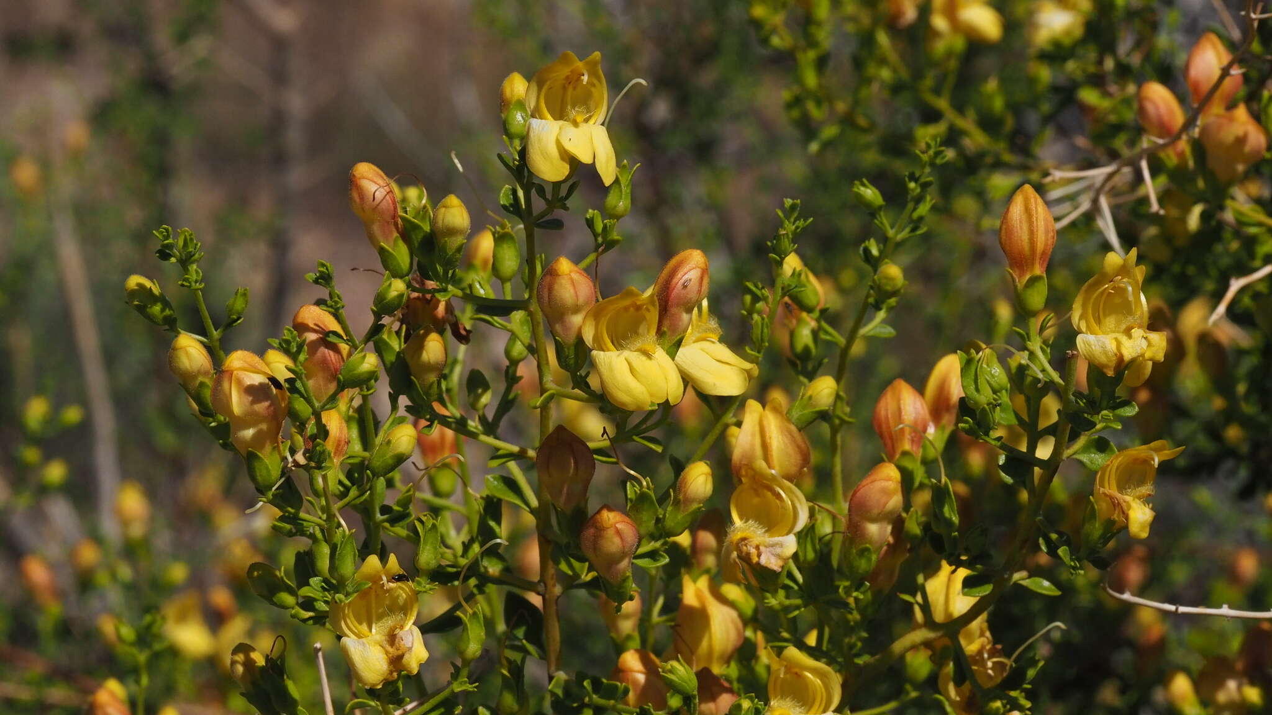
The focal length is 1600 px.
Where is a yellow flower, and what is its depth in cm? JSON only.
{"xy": [1117, 321], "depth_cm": 21.0}
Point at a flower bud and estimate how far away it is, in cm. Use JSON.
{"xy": [1028, 247], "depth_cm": 22.3}
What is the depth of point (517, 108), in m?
0.214
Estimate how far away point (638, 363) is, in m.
0.207
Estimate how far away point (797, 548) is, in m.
0.222
